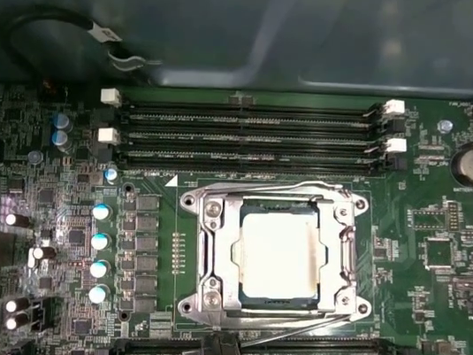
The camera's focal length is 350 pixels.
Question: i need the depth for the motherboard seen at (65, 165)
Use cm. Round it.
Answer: 19 centimetres

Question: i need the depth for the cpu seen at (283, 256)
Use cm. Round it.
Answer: 18 centimetres

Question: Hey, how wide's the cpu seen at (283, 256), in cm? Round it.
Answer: 5 centimetres

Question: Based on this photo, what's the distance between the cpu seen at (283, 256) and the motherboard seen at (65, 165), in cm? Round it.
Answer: 12 centimetres

